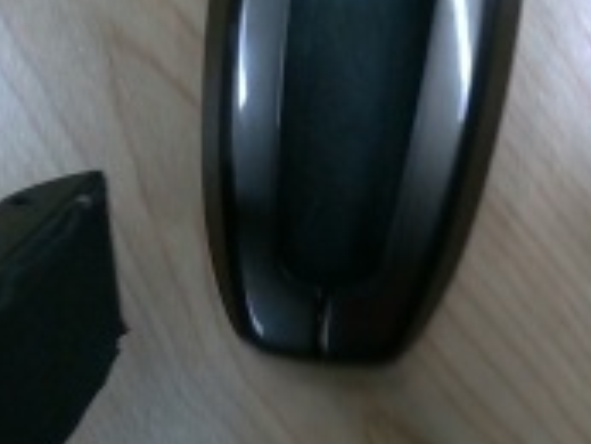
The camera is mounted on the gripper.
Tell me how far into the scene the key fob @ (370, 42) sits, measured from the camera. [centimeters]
9
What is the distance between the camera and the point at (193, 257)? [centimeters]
12
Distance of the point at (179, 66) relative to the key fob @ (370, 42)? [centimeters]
4
